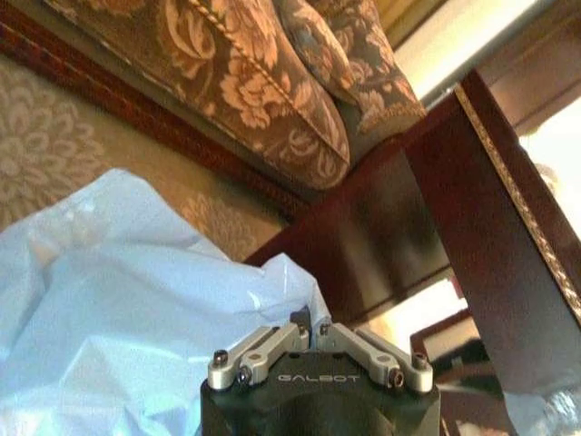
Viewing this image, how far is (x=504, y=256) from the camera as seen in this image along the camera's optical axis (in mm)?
483

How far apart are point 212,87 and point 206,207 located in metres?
0.41

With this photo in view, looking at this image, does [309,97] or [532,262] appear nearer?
[532,262]

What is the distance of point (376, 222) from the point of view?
0.78 meters

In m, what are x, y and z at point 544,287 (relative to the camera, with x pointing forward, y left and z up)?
(0.446, -0.381, -0.076)

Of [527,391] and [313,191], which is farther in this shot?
[313,191]

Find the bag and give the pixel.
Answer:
(127, 309)

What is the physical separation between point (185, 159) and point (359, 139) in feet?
2.27

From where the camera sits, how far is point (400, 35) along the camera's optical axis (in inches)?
114.53

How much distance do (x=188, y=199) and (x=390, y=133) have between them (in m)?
0.82

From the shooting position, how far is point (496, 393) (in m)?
0.46

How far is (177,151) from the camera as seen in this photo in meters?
0.97

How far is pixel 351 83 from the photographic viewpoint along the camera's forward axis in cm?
117.6

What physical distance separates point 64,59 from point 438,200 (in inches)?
33.10

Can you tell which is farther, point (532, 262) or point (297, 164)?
point (297, 164)

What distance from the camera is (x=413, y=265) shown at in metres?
1.14

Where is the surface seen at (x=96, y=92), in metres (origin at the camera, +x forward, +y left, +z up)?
(0.734, 0.493, 0.241)

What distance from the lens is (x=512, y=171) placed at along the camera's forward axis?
500 mm
